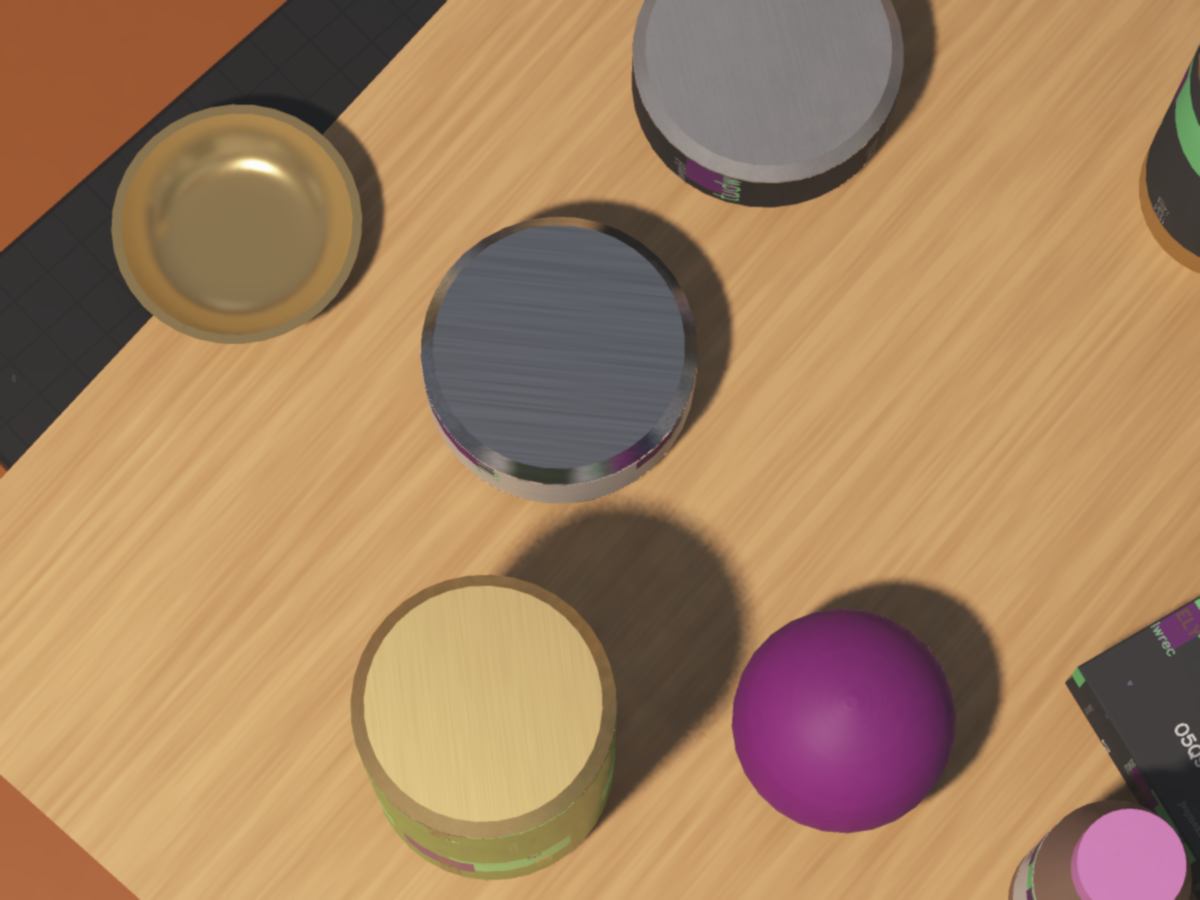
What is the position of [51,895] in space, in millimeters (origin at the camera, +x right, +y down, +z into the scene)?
(-277, 225, 1778)

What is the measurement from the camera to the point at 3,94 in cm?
187.7

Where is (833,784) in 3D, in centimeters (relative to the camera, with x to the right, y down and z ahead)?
(6.8, 9.7, 102.1)

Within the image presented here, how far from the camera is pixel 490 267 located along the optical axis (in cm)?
108.1

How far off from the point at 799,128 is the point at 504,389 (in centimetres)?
12.4

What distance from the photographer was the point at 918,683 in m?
1.027

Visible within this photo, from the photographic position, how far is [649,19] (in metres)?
1.099

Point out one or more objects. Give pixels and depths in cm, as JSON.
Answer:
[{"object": "bowl", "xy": [236, 224], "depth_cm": 111.6}]

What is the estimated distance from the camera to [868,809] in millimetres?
1028

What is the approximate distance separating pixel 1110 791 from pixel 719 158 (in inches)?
9.01

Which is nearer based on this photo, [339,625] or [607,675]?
[607,675]

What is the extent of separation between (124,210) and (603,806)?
239 mm

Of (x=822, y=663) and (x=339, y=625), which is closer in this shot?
(x=822, y=663)

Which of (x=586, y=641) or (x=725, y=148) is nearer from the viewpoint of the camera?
(x=586, y=641)

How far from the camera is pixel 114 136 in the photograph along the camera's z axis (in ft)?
6.140

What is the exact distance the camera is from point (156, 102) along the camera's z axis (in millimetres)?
1876

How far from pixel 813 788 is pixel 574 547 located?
0.122 m

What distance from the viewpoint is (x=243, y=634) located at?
1089 millimetres
